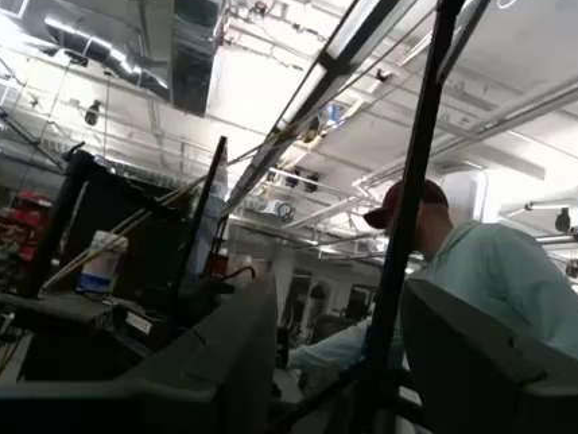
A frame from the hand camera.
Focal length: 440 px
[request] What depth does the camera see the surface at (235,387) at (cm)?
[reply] 6.3
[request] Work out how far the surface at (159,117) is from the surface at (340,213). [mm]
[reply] 2063
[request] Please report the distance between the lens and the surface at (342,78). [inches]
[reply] 88.7
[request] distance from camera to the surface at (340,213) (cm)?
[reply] 468.1
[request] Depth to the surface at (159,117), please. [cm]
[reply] 424.1
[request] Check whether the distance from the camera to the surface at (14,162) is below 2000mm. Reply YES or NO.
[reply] NO
